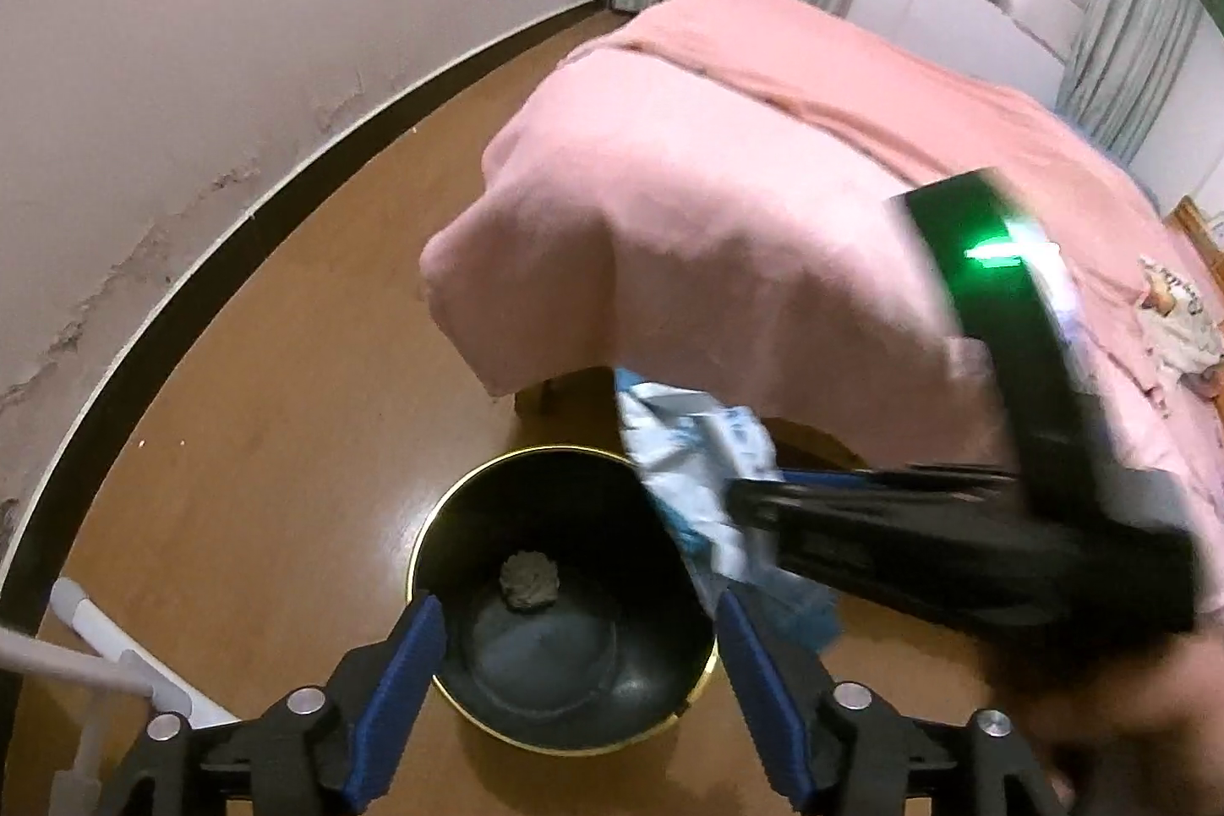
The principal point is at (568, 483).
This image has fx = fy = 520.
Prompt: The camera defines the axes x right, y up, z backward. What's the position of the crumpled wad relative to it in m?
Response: (-0.048, -0.124, -0.546)

